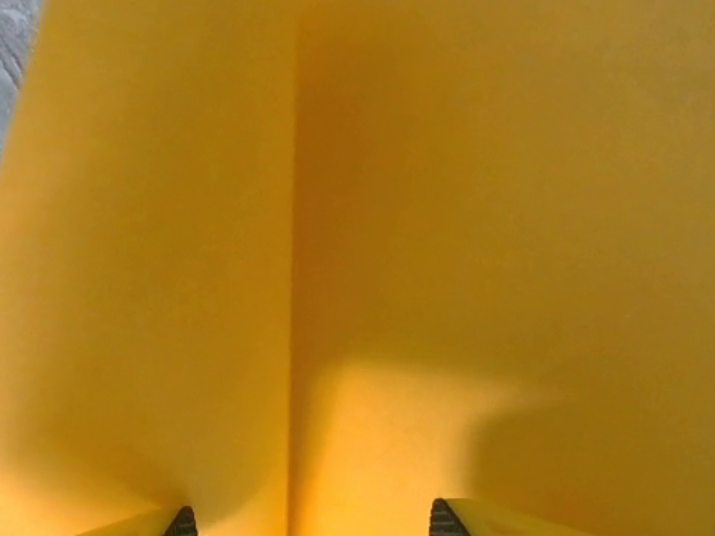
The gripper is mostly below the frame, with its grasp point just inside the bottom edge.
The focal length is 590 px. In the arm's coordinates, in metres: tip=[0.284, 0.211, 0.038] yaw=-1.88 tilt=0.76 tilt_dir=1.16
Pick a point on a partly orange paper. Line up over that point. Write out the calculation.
Partly orange paper: at (482, 307)
Where the gripper would land: (395, 465)
Gap right in the picture ≈ 0.013 m
Gap up in the picture ≈ 0.034 m
Picture right, in the arm's axes = (cos(yaw), sin(yaw)) = (cos(-1.88), sin(-1.88)) = (-0.304, -0.953)
Picture up, in the arm's axes = (-sin(yaw), cos(yaw)) = (0.953, -0.304)
Move = gap right · picture right + gap up · picture up = 0.013 · (-0.304, -0.953) + 0.034 · (0.953, -0.304) = (0.028, -0.023) m
Target = tip + move = (0.284, 0.211) + (0.028, -0.023) = (0.312, 0.188) m
Length of the move = √(0.028² + (-0.023)²) = 0.036 m
Lined up before moving (within 0.02 m)? 0.036 ≥ 0.02, so no
